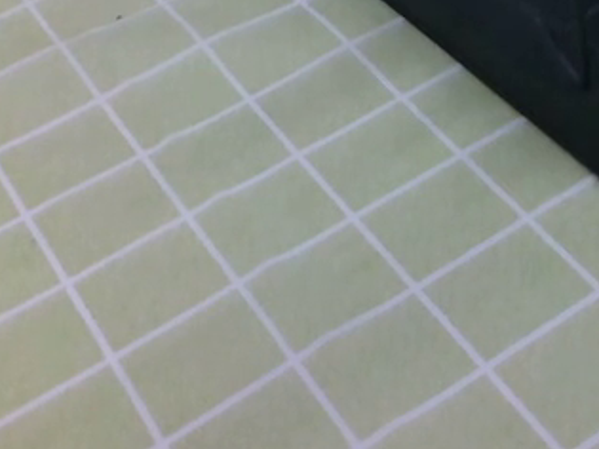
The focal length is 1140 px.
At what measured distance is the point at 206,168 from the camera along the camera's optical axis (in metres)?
0.45

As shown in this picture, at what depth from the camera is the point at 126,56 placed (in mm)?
508

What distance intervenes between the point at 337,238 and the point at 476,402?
0.09 m

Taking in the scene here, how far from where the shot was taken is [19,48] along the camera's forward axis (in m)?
0.52

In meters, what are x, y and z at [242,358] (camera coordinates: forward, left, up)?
(0.394, 0.019, -0.045)

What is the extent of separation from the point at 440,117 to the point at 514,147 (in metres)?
0.03

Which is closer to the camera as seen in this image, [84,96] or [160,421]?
[160,421]

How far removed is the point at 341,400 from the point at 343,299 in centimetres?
4.0

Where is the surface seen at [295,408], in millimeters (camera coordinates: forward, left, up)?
(378, 1, -59)

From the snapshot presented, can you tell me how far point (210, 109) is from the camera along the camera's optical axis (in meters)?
0.48

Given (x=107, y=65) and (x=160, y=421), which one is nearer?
(x=160, y=421)

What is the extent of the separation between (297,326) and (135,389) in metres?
0.06

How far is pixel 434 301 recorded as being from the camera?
0.40 meters

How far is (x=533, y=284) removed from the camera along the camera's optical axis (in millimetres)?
392

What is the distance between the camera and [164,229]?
437 millimetres

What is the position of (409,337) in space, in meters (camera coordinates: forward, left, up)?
(0.387, -0.037, -0.038)

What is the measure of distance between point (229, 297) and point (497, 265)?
0.312 feet

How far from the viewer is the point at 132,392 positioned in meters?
0.39

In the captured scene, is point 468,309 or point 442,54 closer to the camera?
point 468,309

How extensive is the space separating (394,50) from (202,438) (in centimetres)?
19.1

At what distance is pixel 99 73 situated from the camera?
0.50 metres
